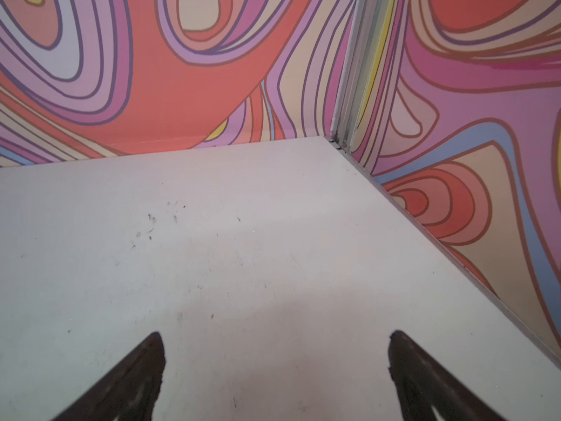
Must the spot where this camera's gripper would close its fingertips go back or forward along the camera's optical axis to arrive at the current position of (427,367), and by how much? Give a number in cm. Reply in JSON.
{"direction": "back", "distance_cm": 2.1}

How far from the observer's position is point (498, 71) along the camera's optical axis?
247 mm

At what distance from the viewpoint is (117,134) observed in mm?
381

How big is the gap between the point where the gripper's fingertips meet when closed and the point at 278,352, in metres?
0.097

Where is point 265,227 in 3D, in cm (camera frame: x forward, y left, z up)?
(27.3, 1.8, -1.9)

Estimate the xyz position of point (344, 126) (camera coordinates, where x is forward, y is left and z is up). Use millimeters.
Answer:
(482, -129, 160)

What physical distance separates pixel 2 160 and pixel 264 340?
0.478m

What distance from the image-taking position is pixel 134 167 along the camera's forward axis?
1.131 ft

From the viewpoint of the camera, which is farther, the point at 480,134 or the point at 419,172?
the point at 419,172

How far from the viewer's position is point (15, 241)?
23.3 cm

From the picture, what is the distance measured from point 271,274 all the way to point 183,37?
342 mm

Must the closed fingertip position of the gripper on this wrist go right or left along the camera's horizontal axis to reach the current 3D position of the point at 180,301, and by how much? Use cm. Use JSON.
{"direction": "left", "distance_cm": 8.2}

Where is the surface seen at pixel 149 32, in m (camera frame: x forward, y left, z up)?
(0.323, 0.185, 0.234)

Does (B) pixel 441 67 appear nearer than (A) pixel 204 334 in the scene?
No

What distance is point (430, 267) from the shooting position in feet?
0.808

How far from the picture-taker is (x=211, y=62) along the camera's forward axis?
366 millimetres

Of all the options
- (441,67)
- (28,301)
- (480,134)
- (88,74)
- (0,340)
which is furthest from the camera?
(88,74)

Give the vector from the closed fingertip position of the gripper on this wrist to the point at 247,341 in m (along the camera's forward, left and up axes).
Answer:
(0.087, 0.021, -0.045)

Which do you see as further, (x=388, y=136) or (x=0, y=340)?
(x=388, y=136)

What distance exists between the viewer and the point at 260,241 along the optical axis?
0.257m

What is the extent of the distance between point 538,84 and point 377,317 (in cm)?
24.4

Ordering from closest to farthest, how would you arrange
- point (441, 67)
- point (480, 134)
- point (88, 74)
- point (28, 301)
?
point (28, 301) < point (480, 134) < point (441, 67) < point (88, 74)

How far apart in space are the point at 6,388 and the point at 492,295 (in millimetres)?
448

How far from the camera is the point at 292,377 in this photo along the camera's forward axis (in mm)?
167

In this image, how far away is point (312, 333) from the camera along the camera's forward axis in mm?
190

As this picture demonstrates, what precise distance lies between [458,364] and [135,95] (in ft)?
1.598

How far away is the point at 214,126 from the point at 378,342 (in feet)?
1.282
